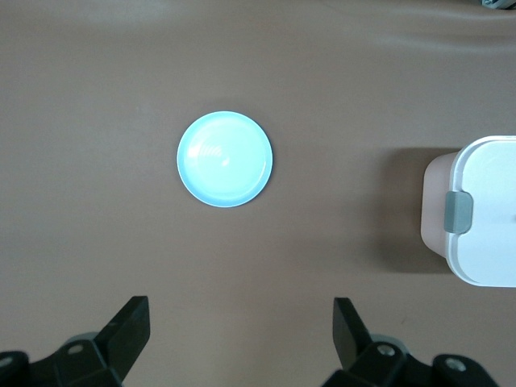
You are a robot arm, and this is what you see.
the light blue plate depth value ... 24in
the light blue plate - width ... 7in
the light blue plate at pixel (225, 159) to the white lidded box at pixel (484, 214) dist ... 18in
